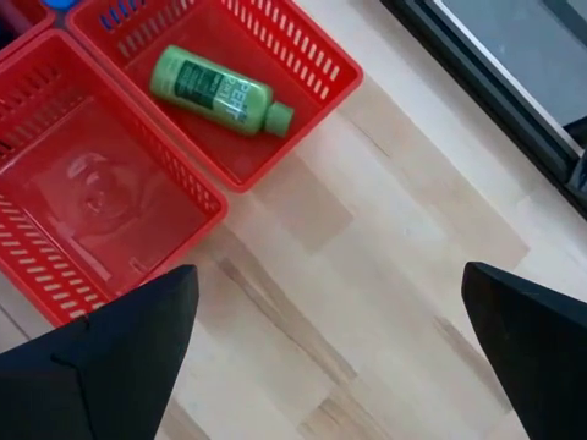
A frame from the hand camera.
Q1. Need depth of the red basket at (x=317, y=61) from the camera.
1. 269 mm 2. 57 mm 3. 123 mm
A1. 1

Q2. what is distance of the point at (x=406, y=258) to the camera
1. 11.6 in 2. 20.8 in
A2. 1

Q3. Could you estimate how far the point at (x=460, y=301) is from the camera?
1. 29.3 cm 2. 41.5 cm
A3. 1

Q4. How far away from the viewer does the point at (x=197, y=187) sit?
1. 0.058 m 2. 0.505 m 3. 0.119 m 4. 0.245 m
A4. 4

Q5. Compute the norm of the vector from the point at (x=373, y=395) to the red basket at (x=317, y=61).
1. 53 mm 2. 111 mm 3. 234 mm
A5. 3

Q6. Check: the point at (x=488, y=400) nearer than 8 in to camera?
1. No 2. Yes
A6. 1

